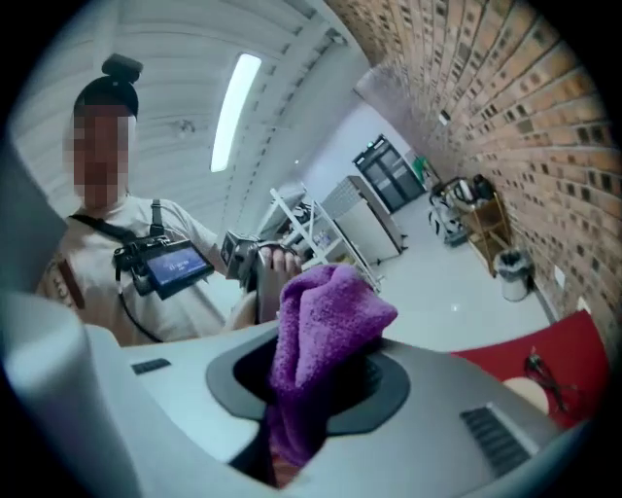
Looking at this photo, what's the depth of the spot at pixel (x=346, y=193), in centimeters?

264.4

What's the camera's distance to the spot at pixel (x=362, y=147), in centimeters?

439.0

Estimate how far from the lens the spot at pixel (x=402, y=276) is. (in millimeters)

1909

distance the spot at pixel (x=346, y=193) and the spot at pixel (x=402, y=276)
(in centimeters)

176.2

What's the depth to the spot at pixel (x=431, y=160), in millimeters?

2459

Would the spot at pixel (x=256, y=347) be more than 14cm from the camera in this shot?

nope

